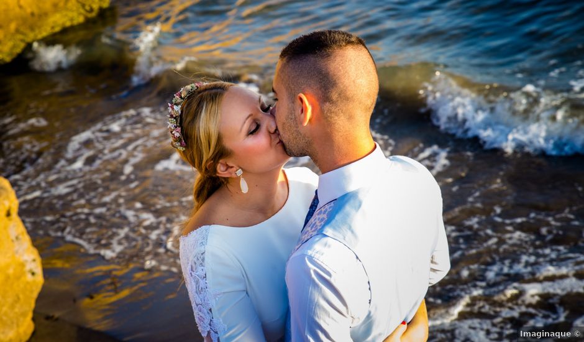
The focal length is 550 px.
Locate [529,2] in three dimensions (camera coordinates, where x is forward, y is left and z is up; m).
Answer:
(10.79, -4.63, 3.29)

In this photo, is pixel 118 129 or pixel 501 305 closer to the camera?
pixel 501 305

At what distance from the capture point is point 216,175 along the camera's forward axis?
3.07 m

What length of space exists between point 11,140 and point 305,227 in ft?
27.3

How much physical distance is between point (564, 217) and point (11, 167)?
746 cm

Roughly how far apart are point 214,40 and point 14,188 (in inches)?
261

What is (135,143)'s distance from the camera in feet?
28.0

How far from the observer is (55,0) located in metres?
15.0

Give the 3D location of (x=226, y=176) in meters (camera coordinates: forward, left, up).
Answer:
(3.05, 0.36, -0.03)

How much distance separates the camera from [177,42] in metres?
13.4

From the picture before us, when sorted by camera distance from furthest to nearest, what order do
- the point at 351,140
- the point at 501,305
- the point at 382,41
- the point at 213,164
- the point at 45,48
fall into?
the point at 45,48 > the point at 382,41 > the point at 501,305 > the point at 213,164 > the point at 351,140

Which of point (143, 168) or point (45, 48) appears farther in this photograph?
point (45, 48)

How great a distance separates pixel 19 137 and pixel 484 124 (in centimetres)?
743

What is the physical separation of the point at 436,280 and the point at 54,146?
7.48m

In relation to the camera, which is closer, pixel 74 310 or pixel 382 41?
pixel 74 310

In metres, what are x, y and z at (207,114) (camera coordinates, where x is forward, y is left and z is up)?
(2.89, 0.44, 0.30)

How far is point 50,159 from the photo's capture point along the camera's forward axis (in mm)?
8344

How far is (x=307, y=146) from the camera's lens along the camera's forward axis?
2451 mm

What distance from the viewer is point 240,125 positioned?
2885 millimetres

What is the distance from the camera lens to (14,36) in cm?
1426

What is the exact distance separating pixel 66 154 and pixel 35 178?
2.51 feet

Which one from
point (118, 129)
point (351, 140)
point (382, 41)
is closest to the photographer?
point (351, 140)

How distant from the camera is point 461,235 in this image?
219 inches
